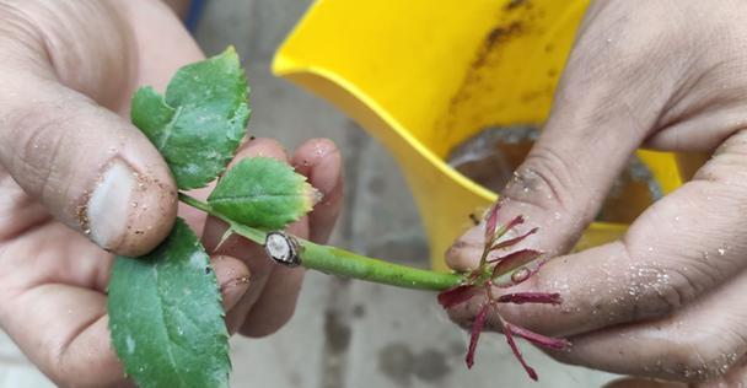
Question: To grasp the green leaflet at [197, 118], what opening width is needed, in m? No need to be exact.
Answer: 0.02 m

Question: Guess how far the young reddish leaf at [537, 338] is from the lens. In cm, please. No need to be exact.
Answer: 23 cm

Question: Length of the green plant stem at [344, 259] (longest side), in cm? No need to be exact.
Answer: 5 cm

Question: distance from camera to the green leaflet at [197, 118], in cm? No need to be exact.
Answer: 23 cm

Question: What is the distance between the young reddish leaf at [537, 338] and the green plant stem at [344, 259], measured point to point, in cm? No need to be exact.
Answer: 4 cm

